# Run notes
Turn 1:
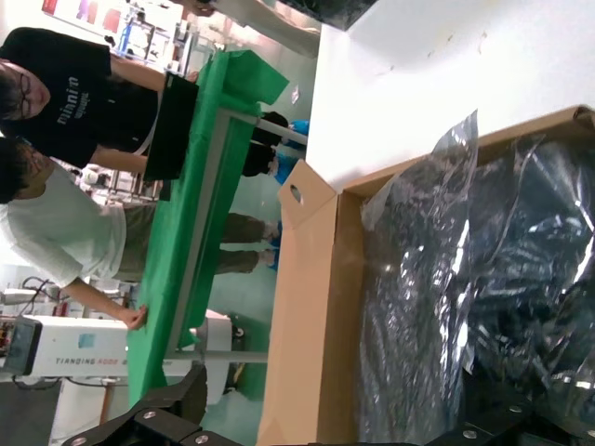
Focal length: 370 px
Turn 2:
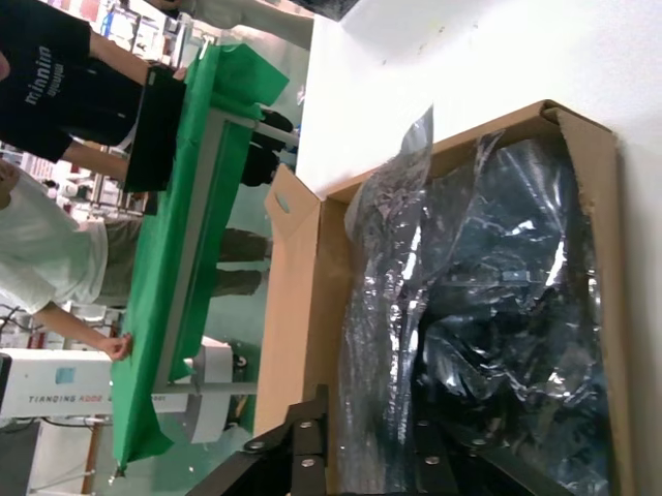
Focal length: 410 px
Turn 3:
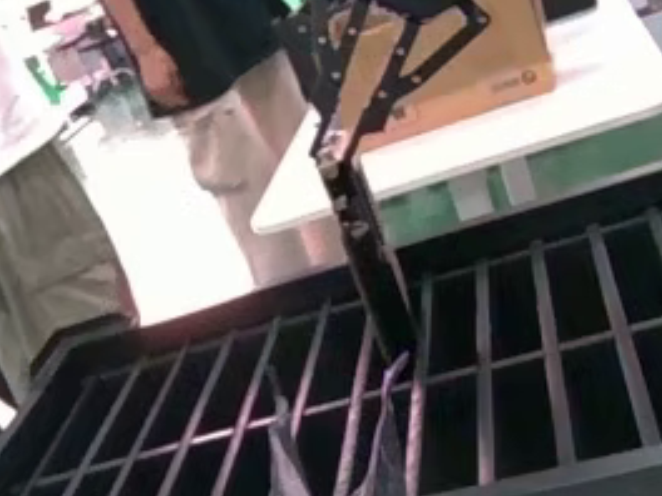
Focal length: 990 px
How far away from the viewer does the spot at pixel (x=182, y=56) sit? 184.4 cm
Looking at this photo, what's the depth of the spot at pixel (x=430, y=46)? 145.5 cm
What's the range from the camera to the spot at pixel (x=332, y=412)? 59.1 cm
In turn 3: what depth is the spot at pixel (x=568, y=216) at 69.1 cm
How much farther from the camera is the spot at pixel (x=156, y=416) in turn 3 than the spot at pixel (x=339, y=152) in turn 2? 26.5 cm
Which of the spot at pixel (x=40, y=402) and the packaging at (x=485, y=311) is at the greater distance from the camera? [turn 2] The spot at pixel (x=40, y=402)
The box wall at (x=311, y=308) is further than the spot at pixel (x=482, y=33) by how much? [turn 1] 5.6 cm
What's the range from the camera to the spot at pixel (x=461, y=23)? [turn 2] 28.9 cm
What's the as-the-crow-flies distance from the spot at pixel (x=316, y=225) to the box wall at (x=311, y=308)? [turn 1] 7.9 cm
